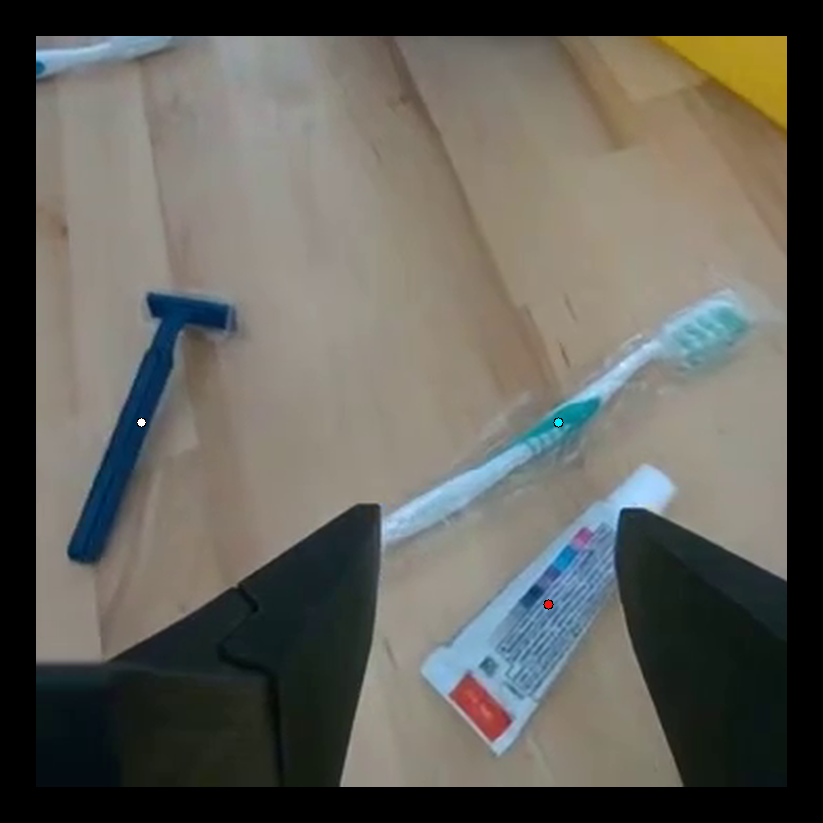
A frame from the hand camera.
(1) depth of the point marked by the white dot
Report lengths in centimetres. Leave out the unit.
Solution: 26.3
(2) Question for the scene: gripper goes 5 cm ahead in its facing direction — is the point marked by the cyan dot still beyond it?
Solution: yes
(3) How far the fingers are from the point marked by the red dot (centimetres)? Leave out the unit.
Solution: 11.3
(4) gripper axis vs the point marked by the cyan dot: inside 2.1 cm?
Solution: no
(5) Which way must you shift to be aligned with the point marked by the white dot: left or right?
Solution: left
